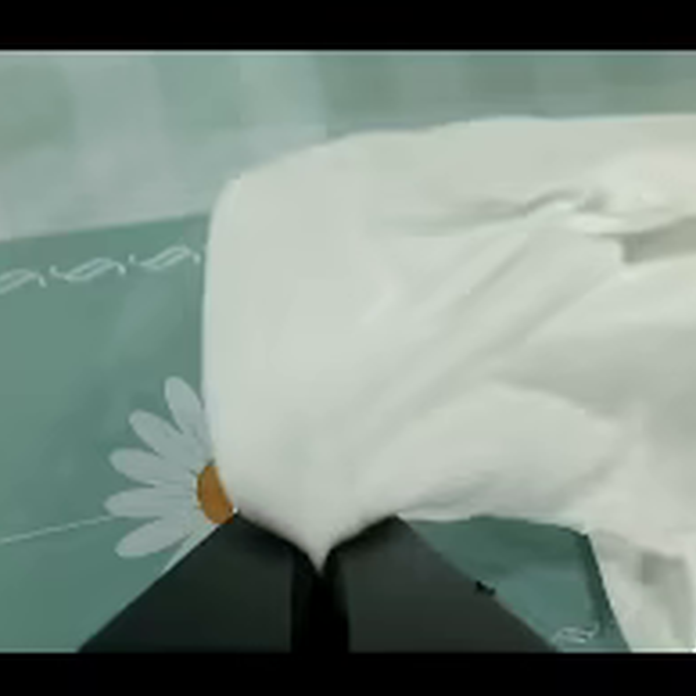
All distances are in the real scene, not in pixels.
line length the spot at pixel (615, 105) to the spot at pixel (170, 184)	248 mm
the spot at pixel (170, 184) depth from viewpoint	401 mm
camera-to-spot at pixel (77, 295) distance	384 mm
